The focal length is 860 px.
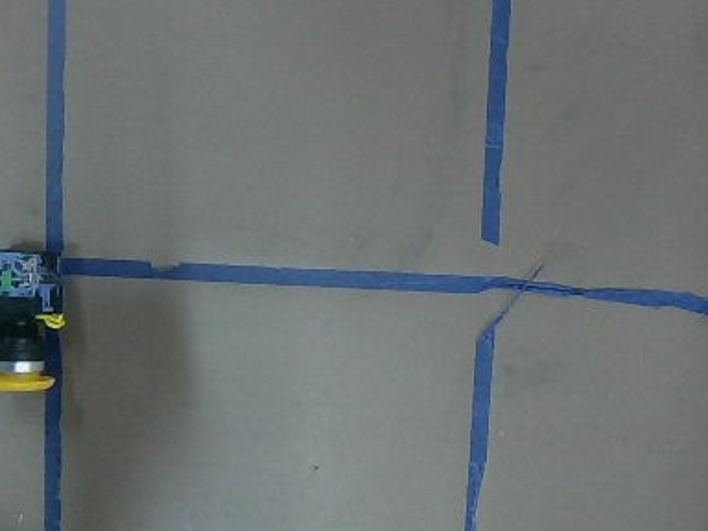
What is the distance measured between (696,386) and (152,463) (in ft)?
1.022

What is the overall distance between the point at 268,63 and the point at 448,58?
9.8cm

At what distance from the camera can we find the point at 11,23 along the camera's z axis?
1.621 ft

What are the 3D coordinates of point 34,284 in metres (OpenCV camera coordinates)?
(-0.168, 0.011, 0.472)

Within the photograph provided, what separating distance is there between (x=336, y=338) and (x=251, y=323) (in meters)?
0.048

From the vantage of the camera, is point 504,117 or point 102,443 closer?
point 504,117

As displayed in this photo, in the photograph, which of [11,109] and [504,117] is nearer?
[504,117]

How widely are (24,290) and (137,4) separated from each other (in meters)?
0.165

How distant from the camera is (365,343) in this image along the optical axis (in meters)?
0.480

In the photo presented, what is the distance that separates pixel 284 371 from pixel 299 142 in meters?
0.127

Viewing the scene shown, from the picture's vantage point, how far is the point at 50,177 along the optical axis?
0.496 m

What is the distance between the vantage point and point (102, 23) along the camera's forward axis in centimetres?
48.8

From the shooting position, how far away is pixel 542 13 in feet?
1.512

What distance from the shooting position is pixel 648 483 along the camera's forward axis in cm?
46.5

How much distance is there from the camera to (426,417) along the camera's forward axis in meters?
0.478

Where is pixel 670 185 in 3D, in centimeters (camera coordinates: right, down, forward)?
(17.3, -4.4, 45.7)

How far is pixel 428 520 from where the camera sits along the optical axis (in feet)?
1.577

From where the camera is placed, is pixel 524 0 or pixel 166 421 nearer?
pixel 524 0

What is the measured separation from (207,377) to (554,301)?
0.654 feet

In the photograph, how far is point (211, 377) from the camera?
1.612 ft

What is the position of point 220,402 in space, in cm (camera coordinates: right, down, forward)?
(-7.5, 7.8, 49.1)
